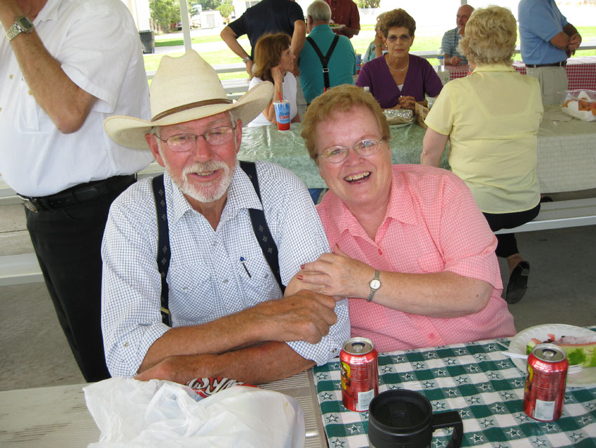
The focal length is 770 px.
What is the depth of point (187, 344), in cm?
141.0
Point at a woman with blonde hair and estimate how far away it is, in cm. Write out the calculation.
Location: (492, 134)
Endpoints: (477, 10), (511, 302)
Span in the image = √((511 - 477)² + (302 - 10)²) = 294 px
True span ≈ 91.0 cm
Distance = focal length × true span / span in the image = 770 × 91.0 / 294 = 238.3 cm
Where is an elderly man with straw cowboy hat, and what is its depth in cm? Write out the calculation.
Location: (211, 247)
Endpoints: (174, 59), (239, 379)
Span in the image = √((239 - 174)² + (379 - 59)²) = 327 px
True span ≈ 65.9 cm
Distance = focal length × true span / span in the image = 770 × 65.9 / 327 = 155.2 cm
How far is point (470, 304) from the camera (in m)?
1.521
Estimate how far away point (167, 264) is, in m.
1.556
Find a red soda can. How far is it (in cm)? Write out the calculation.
Location: (358, 373)
Endpoints: (358, 411), (359, 338)
Span in the image = √((359 - 358)² + (411 - 338)²) = 73 px
True span ≈ 11.9 cm
Distance = focal length × true span / span in the image = 770 × 11.9 / 73 = 125.5 cm
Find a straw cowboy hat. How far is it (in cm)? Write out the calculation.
Location: (185, 100)
Endpoints: (104, 121), (269, 82)
Span in the image = √((269 - 104)² + (121 - 82)²) = 170 px
True span ≈ 34.9 cm
Distance = focal length × true span / span in the image = 770 × 34.9 / 170 = 158.1 cm
